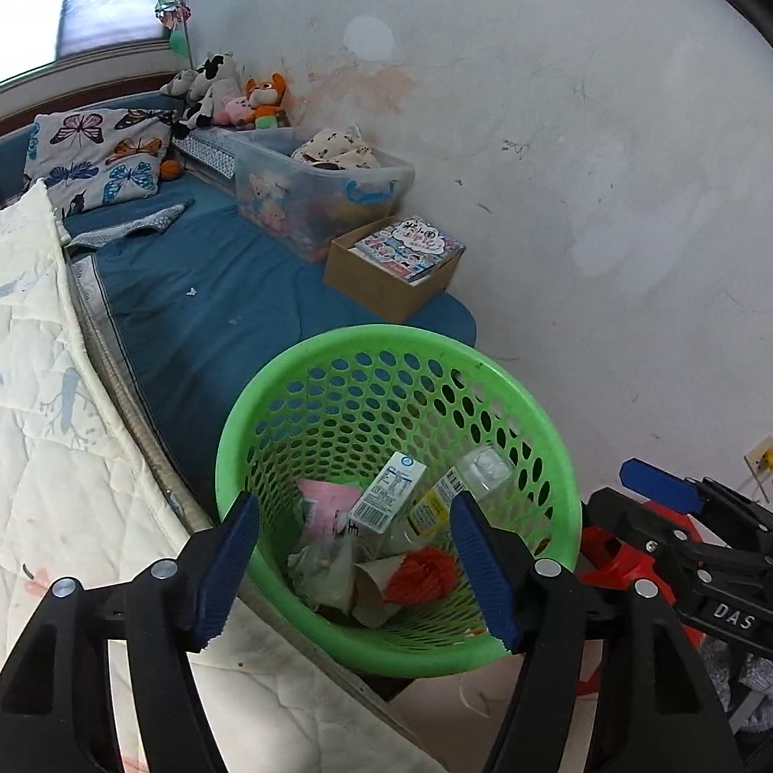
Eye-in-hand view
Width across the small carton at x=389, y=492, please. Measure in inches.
1.6 inches

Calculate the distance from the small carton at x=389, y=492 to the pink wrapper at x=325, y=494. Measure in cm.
6.7 centimetres

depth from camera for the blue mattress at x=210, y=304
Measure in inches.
26.7 inches

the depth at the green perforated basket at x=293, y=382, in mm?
279 millimetres

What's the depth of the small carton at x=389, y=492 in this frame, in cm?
37.6 centimetres

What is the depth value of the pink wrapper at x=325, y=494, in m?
0.376 metres

